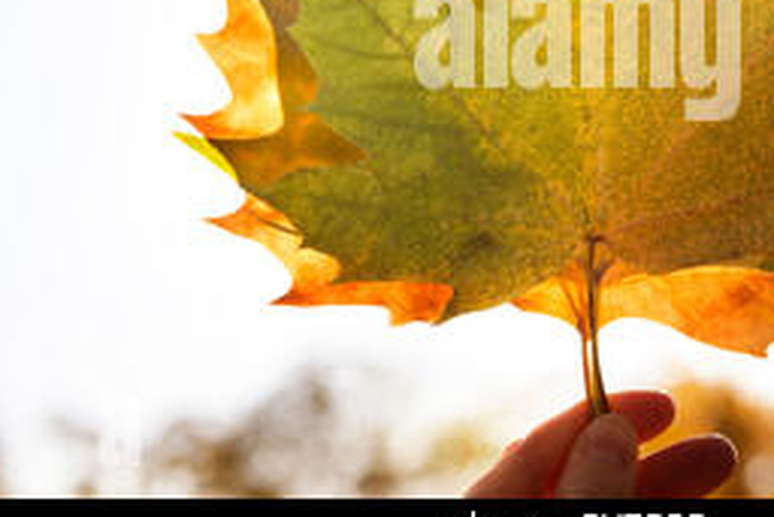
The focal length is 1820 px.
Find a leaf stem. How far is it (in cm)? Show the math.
Location: (594, 331)
Edge pixels: (591, 237), (594, 415)
Apparent size = √((594 − 591)² + (415 − 237)²) = 178 px
Actual size ≈ 4.4 cm
Depth = focal length × actual size ÷ apparent size = 1820 × 4.4 ÷ 178 = 45.0 cm
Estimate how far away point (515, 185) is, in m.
0.439
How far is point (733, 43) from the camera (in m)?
0.439
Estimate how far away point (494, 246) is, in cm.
43.7
